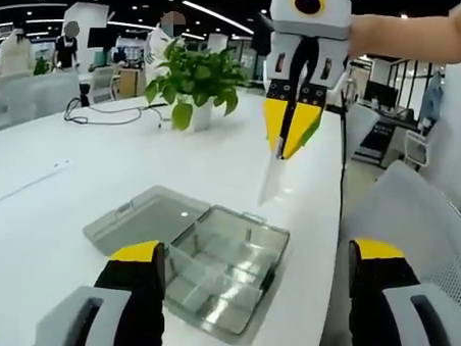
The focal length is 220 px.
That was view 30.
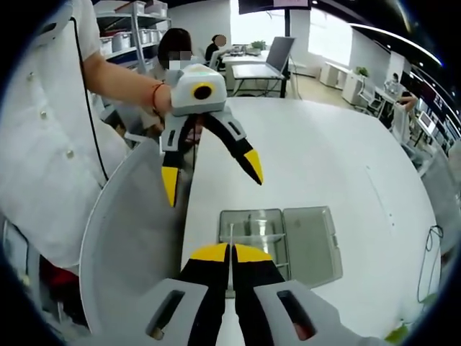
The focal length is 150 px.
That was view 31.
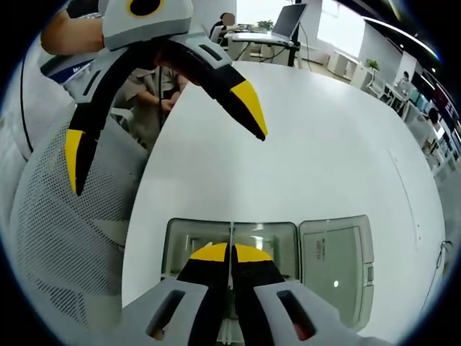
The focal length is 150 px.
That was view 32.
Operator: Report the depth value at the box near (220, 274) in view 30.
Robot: 7.8 inches
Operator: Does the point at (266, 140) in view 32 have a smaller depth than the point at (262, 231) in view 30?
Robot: yes
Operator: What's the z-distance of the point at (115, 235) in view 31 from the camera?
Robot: 7.6 inches
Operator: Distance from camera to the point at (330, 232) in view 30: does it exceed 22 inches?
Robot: no
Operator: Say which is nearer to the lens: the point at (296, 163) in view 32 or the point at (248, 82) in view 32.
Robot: the point at (248, 82) in view 32
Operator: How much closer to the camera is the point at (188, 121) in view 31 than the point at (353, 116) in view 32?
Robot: 4.1 inches
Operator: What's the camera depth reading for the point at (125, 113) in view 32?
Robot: 24.7 inches
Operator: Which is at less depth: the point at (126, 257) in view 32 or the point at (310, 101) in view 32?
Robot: the point at (126, 257) in view 32
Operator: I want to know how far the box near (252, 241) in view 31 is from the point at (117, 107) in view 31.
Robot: 44.5 inches
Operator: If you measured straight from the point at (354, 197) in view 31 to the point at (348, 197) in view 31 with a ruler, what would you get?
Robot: 1.0 inches
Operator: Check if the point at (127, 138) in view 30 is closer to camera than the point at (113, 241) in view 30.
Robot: no
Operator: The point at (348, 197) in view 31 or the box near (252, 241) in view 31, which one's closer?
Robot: the box near (252, 241) in view 31
